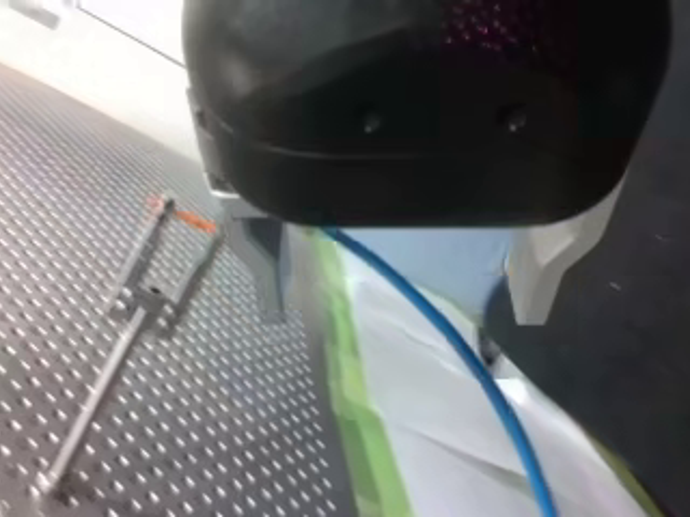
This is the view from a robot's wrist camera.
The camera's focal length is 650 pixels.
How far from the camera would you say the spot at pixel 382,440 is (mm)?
about 546 mm
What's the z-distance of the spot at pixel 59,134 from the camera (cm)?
about 73.4 cm
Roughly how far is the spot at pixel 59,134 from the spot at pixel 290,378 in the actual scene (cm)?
about 40.3 cm
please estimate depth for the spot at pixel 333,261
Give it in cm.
about 87.5 cm
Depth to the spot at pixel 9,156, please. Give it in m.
about 0.623 m
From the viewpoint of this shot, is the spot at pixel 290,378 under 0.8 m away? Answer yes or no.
yes
